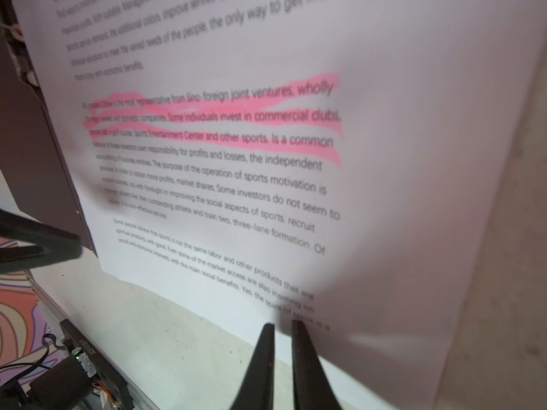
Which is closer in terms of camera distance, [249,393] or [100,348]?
[249,393]

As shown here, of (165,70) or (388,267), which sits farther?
(165,70)

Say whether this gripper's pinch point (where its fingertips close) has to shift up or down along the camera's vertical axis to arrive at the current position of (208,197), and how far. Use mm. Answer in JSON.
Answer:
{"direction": "up", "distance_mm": 53}

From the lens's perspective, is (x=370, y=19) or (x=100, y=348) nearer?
(x=370, y=19)

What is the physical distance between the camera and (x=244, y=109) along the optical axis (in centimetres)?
7.4

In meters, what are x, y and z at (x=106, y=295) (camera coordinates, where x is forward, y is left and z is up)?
(0.238, 0.166, -0.084)

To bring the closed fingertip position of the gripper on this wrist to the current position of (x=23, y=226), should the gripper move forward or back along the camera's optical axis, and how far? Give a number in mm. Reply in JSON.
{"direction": "forward", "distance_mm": 22}

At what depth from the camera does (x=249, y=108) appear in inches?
2.88

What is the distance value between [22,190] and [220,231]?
0.324m

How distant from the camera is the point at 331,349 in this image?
0.089m

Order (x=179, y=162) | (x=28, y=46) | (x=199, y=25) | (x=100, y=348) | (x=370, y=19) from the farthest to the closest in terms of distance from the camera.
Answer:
(x=100, y=348) > (x=28, y=46) > (x=179, y=162) > (x=199, y=25) > (x=370, y=19)

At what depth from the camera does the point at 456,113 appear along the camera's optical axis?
47 millimetres

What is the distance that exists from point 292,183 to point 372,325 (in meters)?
0.052

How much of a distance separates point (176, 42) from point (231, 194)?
53 millimetres

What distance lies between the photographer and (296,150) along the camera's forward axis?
69 mm

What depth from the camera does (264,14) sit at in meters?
0.061

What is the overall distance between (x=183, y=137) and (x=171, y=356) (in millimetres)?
180

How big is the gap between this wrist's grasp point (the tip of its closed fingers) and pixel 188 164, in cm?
7.5

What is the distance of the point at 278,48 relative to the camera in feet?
0.204

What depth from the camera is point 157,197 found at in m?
0.117

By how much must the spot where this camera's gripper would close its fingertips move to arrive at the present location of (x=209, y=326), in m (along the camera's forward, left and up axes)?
(0.045, 0.041, -0.018)

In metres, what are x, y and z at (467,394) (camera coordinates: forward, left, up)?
(0.065, -0.057, -0.051)

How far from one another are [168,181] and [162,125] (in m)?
0.023

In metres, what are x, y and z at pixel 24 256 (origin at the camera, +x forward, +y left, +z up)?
(0.126, 0.130, -0.025)

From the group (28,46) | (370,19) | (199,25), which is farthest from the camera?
(28,46)

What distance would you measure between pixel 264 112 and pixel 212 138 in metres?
0.024

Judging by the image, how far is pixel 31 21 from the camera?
0.411 feet
